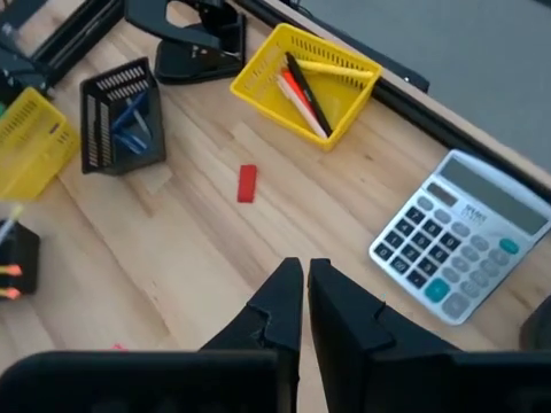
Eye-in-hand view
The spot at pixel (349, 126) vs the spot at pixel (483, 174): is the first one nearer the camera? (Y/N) N
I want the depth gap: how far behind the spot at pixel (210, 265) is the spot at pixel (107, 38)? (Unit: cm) 17.3 centimeters
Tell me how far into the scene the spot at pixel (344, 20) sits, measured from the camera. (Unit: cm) 149.7 centimeters
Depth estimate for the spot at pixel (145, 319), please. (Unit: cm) 46.6 centimeters
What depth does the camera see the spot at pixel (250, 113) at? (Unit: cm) 51.7 centimeters
